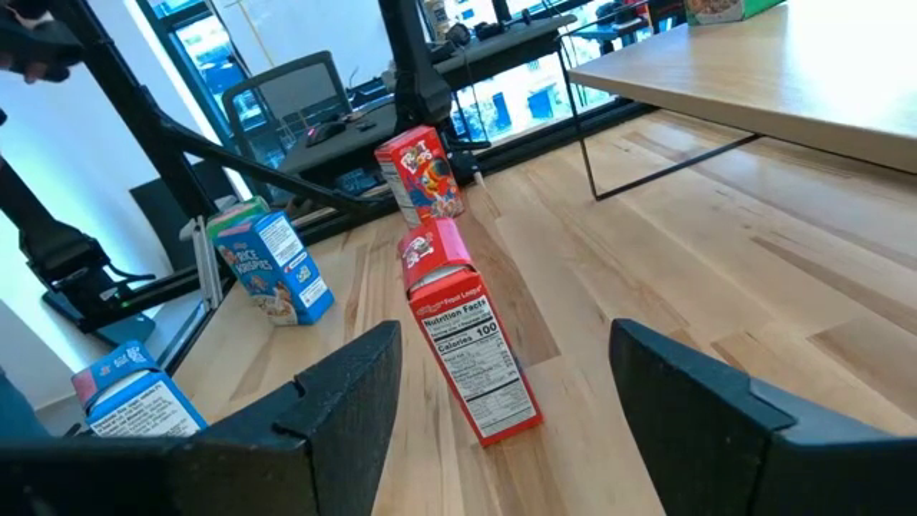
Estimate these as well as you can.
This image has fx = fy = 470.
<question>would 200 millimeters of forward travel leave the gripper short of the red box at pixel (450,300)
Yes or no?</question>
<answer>no</answer>
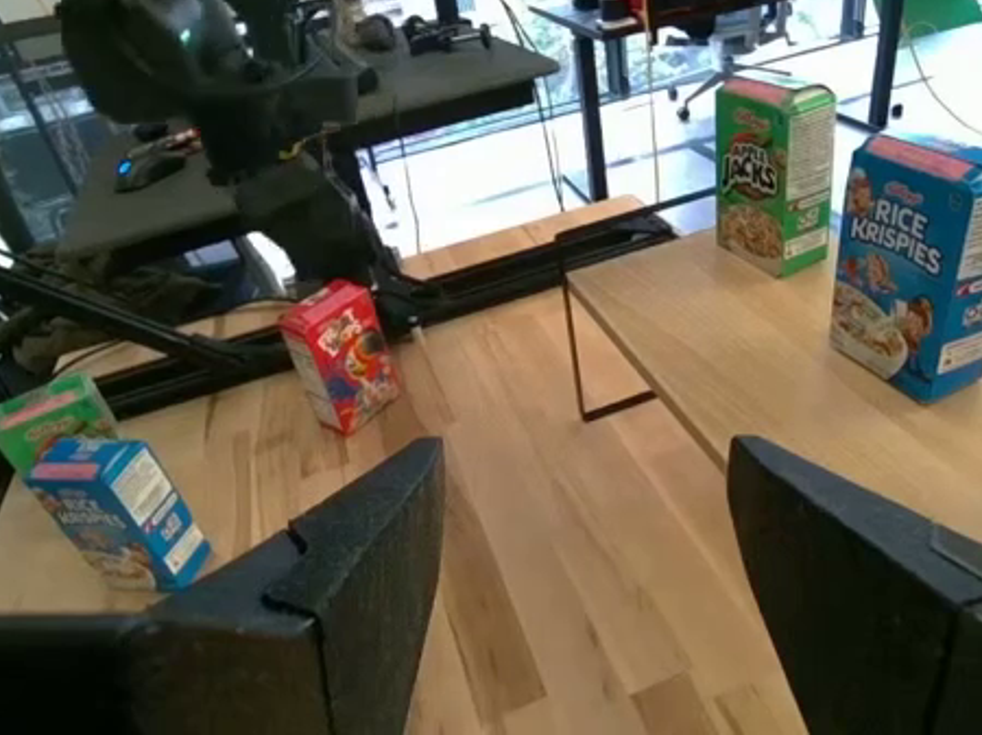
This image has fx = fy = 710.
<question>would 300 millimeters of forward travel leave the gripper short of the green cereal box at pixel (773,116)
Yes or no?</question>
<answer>yes</answer>
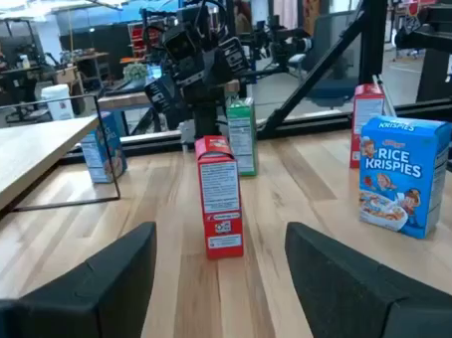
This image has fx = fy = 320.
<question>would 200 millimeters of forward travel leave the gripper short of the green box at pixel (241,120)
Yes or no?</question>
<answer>yes</answer>
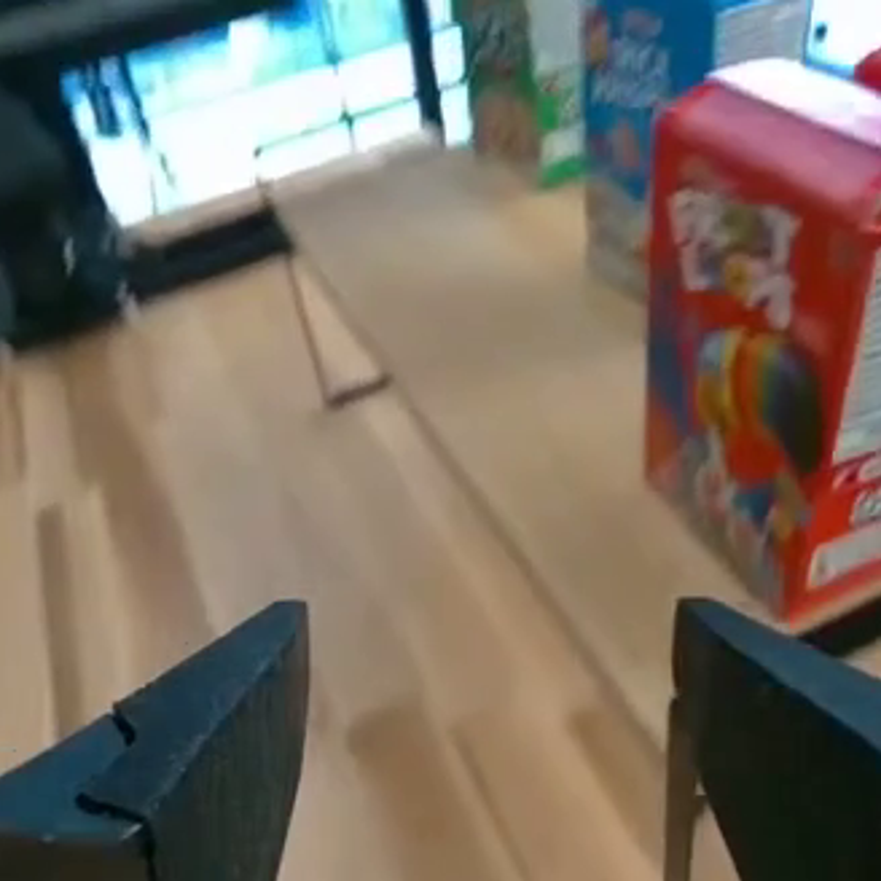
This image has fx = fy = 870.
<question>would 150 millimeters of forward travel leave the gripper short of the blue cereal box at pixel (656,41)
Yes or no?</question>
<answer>yes</answer>
